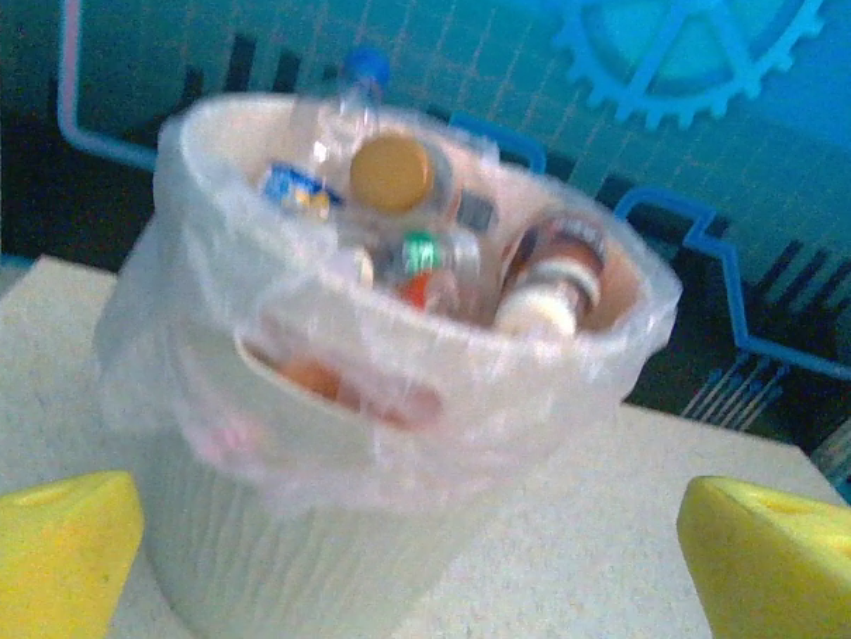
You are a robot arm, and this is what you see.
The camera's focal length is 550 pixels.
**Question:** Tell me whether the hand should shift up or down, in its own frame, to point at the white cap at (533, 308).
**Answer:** down

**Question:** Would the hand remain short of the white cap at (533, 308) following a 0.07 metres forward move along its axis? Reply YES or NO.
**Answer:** YES.

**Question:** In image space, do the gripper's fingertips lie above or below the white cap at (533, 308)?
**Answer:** Below.

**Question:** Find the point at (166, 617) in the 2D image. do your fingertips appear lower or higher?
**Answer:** Higher.

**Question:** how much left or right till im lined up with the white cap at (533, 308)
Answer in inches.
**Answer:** right: 1.9

